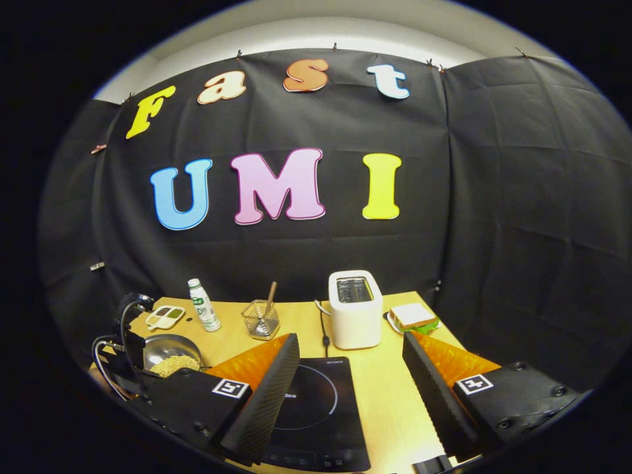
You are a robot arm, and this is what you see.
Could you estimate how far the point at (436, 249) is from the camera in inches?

36.0 inches.

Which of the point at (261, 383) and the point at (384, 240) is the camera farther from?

That would be the point at (384, 240).

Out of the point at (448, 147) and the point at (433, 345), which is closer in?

Closer: the point at (433, 345)

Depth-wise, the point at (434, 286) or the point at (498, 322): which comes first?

The point at (498, 322) is in front.

